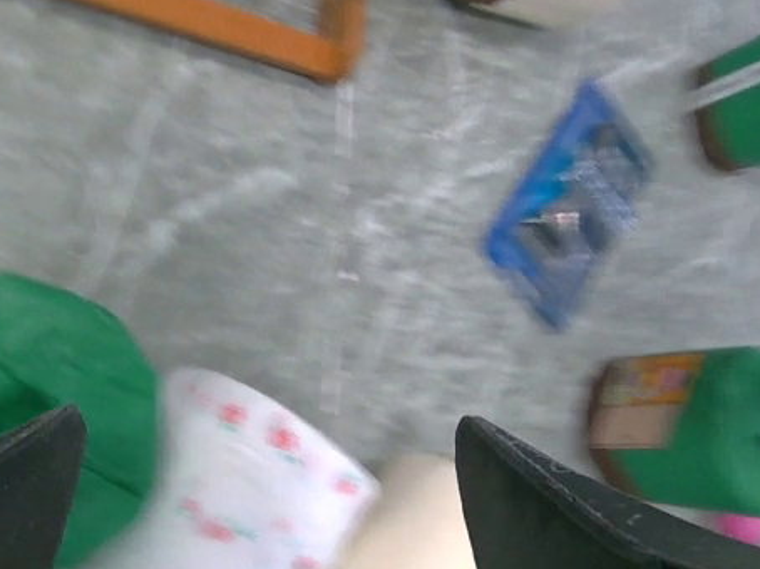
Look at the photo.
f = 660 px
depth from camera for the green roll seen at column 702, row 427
around 41.3 cm
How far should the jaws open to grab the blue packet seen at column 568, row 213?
around 8.7 cm
